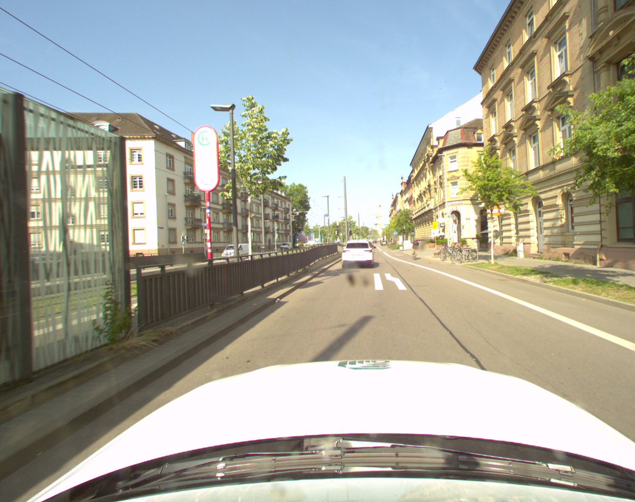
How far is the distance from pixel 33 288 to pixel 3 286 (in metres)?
0.22

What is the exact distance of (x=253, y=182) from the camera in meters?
9.65

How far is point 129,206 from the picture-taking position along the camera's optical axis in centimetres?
461

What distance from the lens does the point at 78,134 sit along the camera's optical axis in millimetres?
4010

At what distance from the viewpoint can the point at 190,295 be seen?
19.2 ft

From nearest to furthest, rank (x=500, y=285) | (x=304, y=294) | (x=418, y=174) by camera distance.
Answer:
(x=304, y=294)
(x=500, y=285)
(x=418, y=174)

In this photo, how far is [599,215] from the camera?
12063 millimetres

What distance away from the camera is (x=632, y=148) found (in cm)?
604

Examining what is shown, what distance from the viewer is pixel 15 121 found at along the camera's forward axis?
11.1 feet

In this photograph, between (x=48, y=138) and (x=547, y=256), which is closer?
(x=48, y=138)

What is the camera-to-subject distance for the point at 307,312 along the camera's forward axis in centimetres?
712

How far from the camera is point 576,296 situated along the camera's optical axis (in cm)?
763

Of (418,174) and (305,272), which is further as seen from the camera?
(418,174)

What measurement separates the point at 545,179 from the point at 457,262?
689 cm

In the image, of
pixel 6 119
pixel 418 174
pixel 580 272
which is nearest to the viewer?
pixel 6 119

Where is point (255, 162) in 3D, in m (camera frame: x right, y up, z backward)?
(-1.74, 2.60, -9.64)

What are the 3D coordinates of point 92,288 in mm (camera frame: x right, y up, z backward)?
(-2562, -425, -4128)

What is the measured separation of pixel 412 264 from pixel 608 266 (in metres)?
10.00

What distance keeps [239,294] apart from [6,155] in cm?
511

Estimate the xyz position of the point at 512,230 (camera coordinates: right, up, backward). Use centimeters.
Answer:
(1376, 140, -2064)

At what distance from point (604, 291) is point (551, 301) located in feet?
5.90

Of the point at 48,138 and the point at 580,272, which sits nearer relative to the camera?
the point at 48,138

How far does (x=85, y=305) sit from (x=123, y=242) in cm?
89
